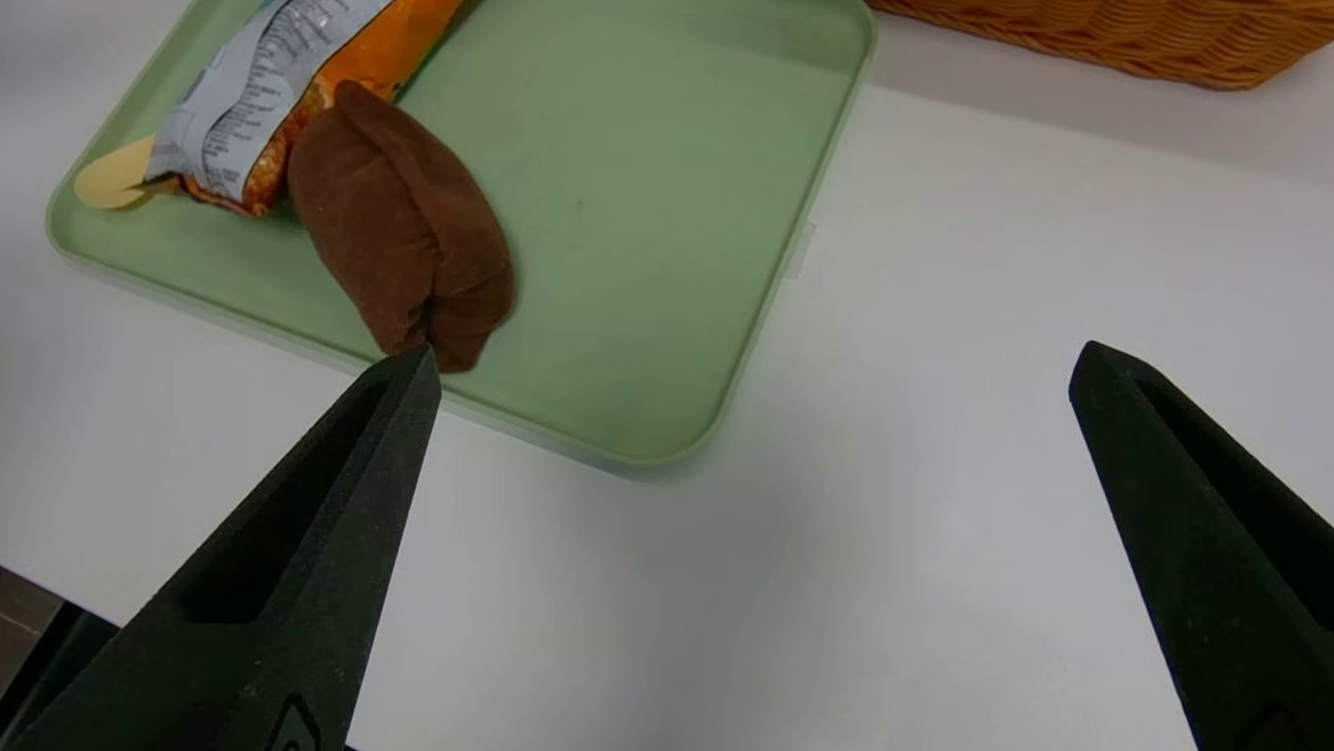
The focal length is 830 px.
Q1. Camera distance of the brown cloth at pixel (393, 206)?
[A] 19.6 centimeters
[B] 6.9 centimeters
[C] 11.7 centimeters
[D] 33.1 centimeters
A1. [D]

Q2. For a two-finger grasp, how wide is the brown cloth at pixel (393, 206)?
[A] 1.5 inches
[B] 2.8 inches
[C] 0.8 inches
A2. [B]

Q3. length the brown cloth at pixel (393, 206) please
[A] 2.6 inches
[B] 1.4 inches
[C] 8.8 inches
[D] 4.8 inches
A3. [D]

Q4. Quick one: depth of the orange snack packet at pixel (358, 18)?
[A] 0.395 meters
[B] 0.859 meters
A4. [A]

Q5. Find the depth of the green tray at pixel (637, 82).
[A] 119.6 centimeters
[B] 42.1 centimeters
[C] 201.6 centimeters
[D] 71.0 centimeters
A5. [B]

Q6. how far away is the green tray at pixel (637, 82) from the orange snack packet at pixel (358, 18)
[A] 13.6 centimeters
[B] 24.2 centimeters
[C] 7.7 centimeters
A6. [A]

